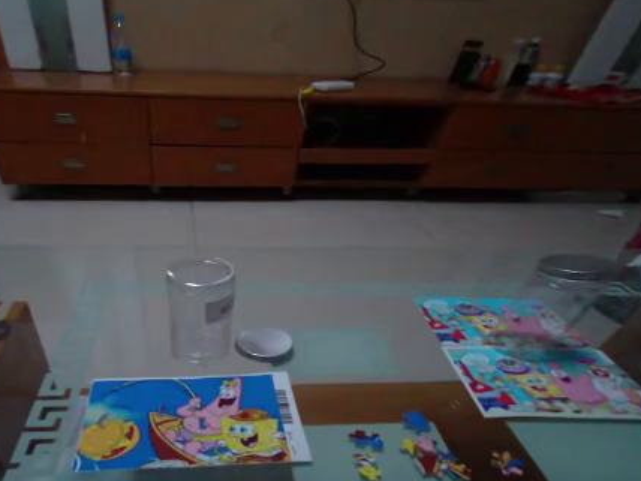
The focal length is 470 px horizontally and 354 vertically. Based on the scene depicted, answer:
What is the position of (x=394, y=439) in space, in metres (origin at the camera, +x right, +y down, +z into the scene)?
(0.056, 0.197, 0.339)

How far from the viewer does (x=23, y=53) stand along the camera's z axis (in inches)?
59.68

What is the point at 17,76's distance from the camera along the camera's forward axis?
1.555 meters

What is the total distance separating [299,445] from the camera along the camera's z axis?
31.5cm

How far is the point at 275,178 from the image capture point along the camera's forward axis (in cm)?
165.8

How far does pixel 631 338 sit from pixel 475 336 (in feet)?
0.999

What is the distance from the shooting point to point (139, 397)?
0.334 meters

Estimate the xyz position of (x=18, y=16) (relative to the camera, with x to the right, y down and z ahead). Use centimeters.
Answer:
(-93.6, -91.4, 146.4)

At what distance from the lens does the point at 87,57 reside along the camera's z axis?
5.237 ft

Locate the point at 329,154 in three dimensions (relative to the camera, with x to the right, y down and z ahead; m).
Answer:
(0.018, -0.375, 1.693)

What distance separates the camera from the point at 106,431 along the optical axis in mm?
297

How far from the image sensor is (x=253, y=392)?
14.10 inches

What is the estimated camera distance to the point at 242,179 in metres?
1.620
